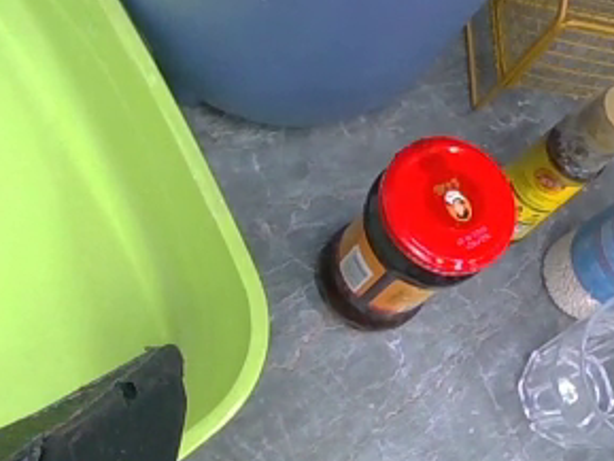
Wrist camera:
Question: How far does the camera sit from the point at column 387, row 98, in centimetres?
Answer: 50.1cm

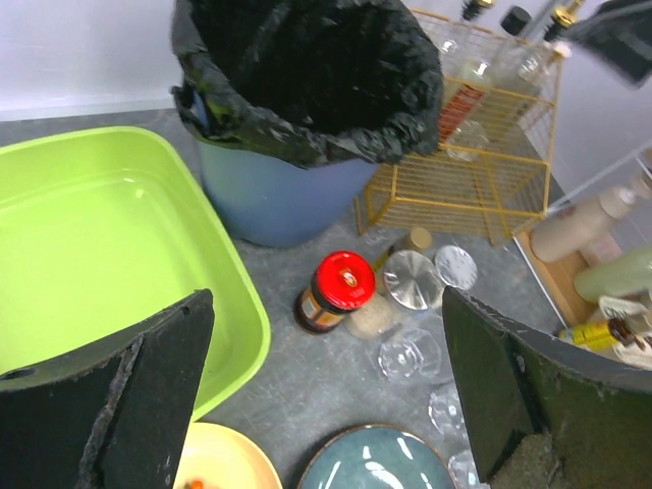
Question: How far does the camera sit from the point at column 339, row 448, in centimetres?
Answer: 45.9cm

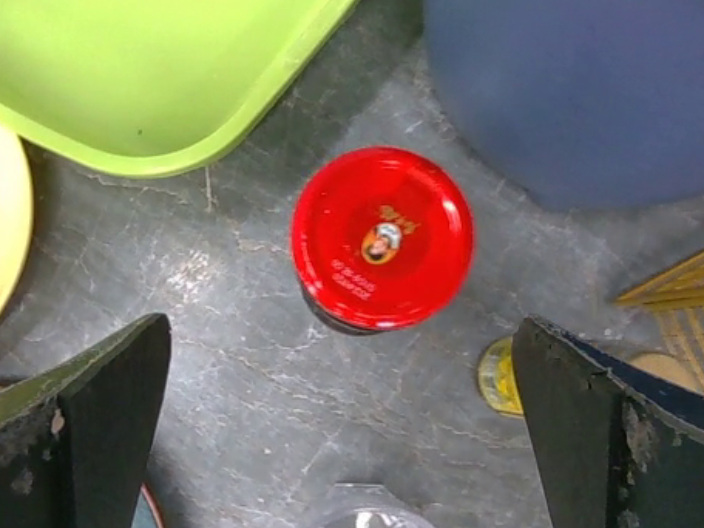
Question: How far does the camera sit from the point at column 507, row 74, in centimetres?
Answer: 24.7cm

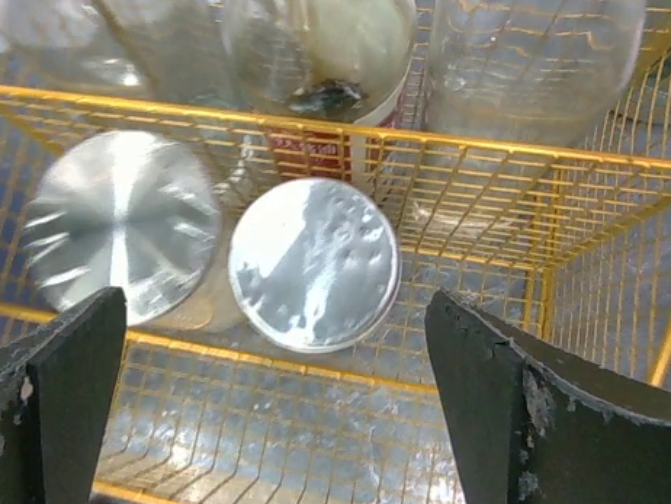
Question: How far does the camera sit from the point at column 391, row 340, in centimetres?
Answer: 36.5cm

